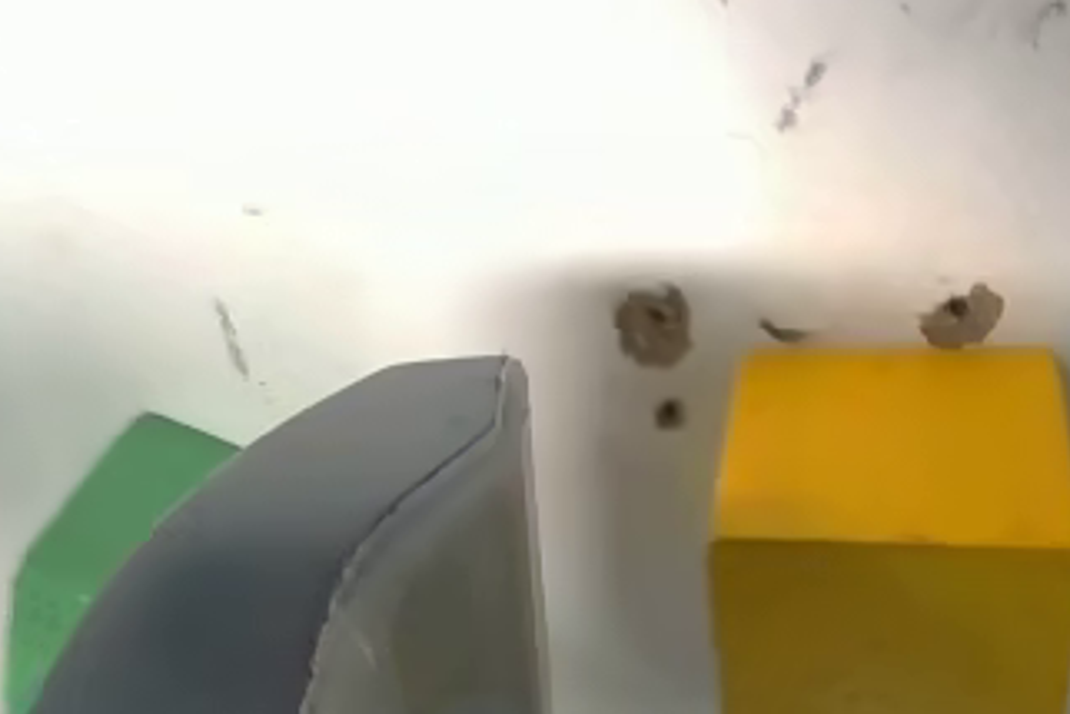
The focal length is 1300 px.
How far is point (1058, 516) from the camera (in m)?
0.14
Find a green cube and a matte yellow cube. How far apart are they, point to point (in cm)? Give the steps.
Green cube: pixel (164, 456), depth ≈ 20.1 cm
Matte yellow cube: pixel (902, 546), depth ≈ 13.6 cm
Difference in the image plane ≈ 9.5 cm
Depth difference = 20.1 - 13.6 = 6.5 cm
Distance = √(difference in the image plane² + depth difference²) = √(9.5² + 6.5²) = 11.5 cm
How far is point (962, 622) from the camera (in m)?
0.14
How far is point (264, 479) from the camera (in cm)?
10.4
